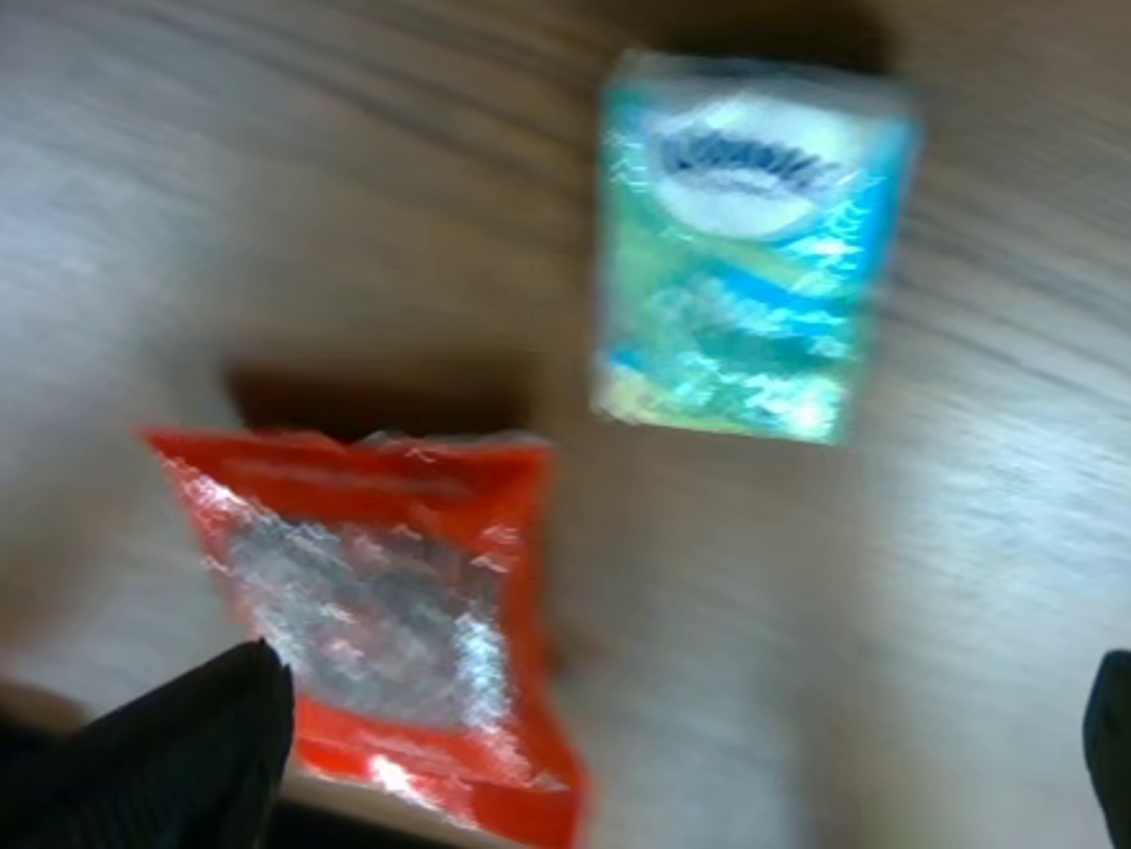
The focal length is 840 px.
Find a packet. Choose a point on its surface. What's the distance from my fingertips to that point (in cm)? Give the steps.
Where the fingertips would meet: at (683, 690), depth ≈ 9.5 cm
Packet: at (757, 152), depth ≈ 14.6 cm
Forward = object depth − fingertip depth = 14.6 − 9.5 = 5.1 cm
Right of the fingertips ≈ 1.3 cm
Down from the fingertips ≈ -7.5 cm
Total distance = √(forward² + right² + down²) = √(5.1² + 1.3² + (-7.5)²) = 9.2 cm
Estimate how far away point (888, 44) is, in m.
0.158
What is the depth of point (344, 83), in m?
0.177
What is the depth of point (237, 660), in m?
0.086
